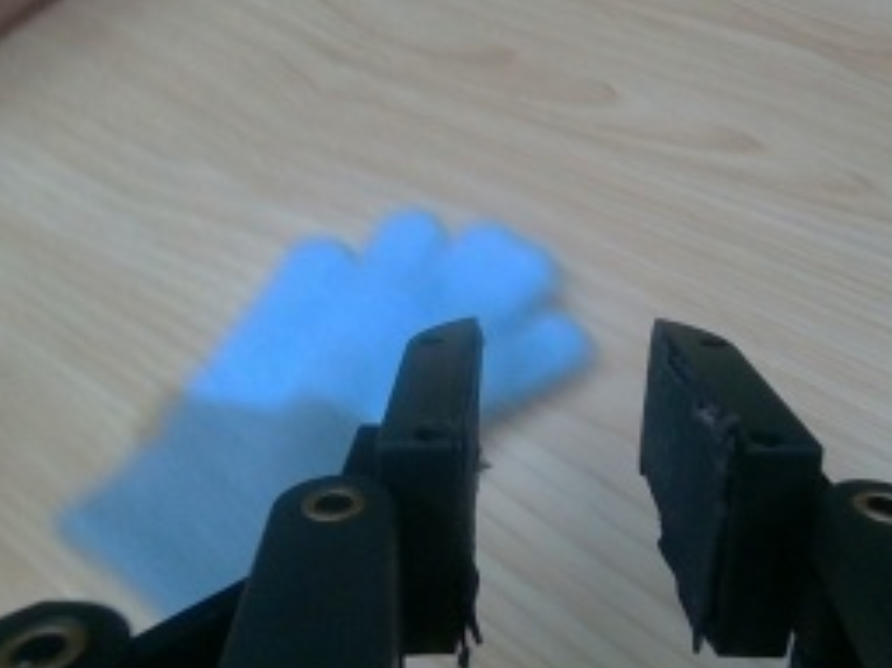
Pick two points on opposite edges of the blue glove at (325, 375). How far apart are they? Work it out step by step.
Physical size ≈ 13.3 cm
Opposite edges: (67, 533), (536, 248)
Size in the image = √((536 − 67)² + (533 − 248)²) = 549 px
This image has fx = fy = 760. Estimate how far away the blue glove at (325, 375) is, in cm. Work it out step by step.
Distance from the camera = focal length × physical size / size in the image = 760 × 13.3 / 549 = 18.4 cm
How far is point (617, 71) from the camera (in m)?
0.26
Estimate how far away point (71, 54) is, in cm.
28.6
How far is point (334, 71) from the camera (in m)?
0.27
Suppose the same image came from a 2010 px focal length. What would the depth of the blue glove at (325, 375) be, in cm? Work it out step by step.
Distance from the camera = focal length × physical size / size in the image = 2010 × 13.3 / 549 = 48.7 cm
